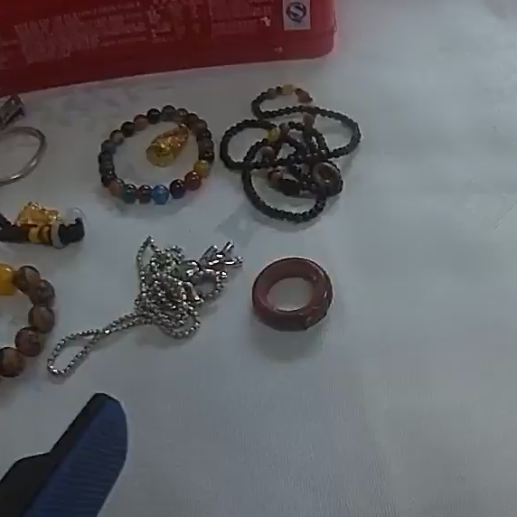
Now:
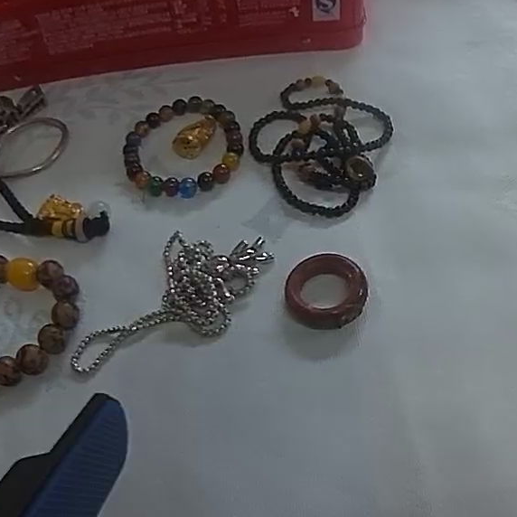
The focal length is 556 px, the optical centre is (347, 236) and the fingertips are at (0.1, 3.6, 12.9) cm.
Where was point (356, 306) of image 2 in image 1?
[321, 308]
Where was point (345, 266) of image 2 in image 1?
[311, 269]
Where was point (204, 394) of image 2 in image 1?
[176, 396]
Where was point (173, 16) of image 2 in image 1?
[148, 26]
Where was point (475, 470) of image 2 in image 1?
[446, 473]
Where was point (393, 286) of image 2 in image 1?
[359, 289]
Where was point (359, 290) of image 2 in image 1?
[323, 293]
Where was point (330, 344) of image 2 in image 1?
[296, 346]
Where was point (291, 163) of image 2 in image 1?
[261, 169]
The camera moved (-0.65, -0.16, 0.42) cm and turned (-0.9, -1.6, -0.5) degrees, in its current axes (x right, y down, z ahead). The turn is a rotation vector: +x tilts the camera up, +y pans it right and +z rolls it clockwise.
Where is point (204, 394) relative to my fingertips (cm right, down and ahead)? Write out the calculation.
In image 1: (176, 396)
Lens distortion: too large to triangulate
Estimated depth ≈ 17.8 cm
Right of the camera ≈ -4.8 cm
Down from the camera ≈ 5.3 cm
Offset = (right, down, depth) - fingertips = (-4.8, 5.3, 17.8) - (0.1, 3.6, 12.9) = (-4.9, 1.7, 4.9) cm
Between the fingers? no
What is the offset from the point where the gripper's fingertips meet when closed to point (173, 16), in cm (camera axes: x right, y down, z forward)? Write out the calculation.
In image 1: (148, 26)
Lens distortion: too large to triangulate
Estimated depth ≈ 27.8 cm
Right of the camera ≈ -9.6 cm
Down from the camera ≈ -12.1 cm
Offset = (right, down, depth) - fingertips = (-9.6, -12.1, 27.8) - (0.1, 3.6, 12.9) = (-9.7, -15.7, 14.9) cm
Between the fingers? no
